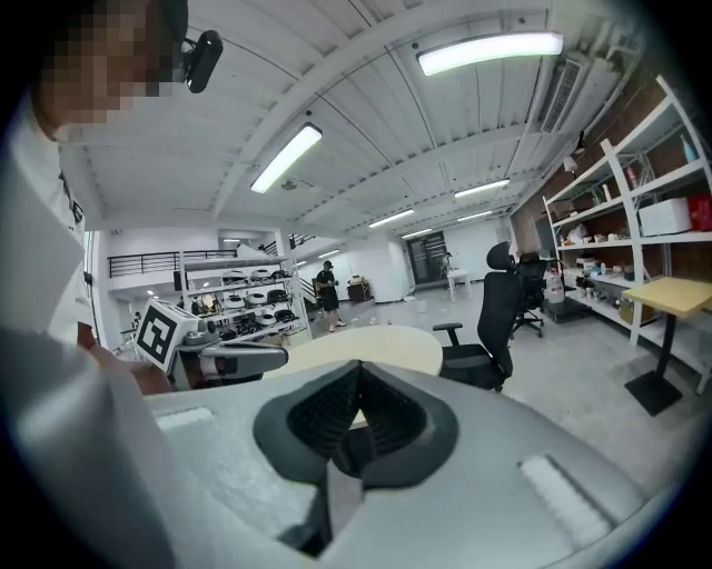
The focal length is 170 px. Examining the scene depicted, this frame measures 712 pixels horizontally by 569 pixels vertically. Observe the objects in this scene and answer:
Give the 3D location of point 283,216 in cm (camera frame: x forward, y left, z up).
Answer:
(338.7, 175.5, 145.2)

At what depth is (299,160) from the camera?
1.898 meters

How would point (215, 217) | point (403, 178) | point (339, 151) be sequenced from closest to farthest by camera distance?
point (339, 151) → point (215, 217) → point (403, 178)

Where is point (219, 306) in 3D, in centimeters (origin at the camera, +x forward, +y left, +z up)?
(208.4, 215.6, -37.4)

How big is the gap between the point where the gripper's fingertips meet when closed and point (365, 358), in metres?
0.769

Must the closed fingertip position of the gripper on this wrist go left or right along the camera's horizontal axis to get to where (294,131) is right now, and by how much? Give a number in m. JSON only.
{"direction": "left", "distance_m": 0.690}

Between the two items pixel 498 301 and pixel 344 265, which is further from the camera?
pixel 344 265

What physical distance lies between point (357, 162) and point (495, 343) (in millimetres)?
2711

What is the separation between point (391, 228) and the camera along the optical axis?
515.3 centimetres

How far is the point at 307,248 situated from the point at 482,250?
5650 mm

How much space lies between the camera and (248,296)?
2.451 meters

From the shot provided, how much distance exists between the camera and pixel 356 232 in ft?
16.847

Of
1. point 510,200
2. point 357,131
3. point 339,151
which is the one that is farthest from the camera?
point 510,200

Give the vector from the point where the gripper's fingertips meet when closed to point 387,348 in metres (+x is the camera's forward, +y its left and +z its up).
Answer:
(0.758, -0.144, -0.308)

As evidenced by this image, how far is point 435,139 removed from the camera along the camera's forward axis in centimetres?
184.2

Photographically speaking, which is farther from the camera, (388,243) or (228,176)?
(388,243)

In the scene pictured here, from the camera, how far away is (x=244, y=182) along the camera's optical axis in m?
1.947

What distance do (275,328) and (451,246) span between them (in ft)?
17.728

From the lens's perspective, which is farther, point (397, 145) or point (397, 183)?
point (397, 183)

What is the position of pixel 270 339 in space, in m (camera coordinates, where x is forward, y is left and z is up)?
(2.555, 1.545, -0.983)

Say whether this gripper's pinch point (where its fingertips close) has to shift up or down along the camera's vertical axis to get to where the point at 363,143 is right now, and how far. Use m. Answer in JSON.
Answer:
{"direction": "up", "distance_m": 1.854}

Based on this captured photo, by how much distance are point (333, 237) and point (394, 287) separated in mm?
2366

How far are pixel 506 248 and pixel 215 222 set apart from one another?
3844 millimetres

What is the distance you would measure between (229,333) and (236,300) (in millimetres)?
536

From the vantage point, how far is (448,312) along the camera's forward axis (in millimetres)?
3521

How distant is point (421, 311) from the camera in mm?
4120

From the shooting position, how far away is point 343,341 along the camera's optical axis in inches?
43.48
